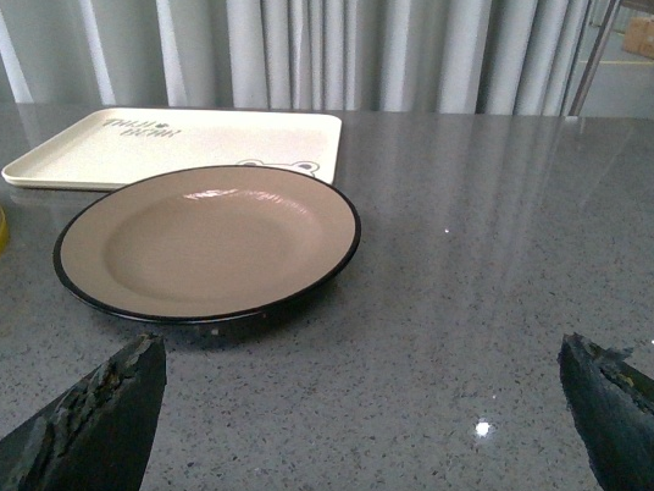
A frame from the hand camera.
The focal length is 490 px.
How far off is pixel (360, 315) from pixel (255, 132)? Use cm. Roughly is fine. 42 centimetres.
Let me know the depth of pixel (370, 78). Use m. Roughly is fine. 0.79 metres.
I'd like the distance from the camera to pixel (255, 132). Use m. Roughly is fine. 0.69 metres.
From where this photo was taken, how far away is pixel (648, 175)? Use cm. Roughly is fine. 58 centimetres.
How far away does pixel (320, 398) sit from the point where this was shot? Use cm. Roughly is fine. 29 centimetres.
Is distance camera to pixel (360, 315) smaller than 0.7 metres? Yes.
